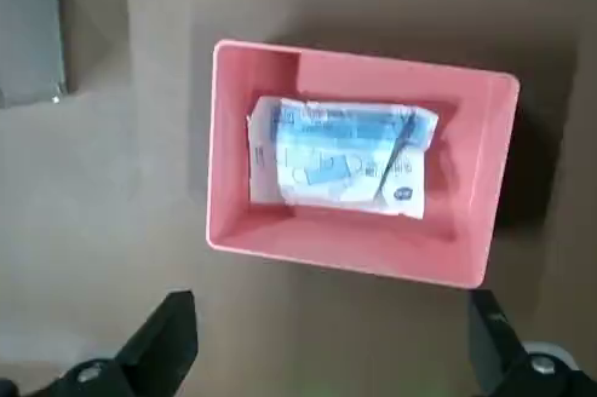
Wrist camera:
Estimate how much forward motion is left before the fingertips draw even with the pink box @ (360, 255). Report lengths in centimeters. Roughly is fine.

39 centimeters.

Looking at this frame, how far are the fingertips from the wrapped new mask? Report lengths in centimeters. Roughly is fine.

43 centimeters.

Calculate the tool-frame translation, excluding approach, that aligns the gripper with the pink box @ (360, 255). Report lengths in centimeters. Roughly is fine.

Right: 1 centimeter; down: 14 centimeters.

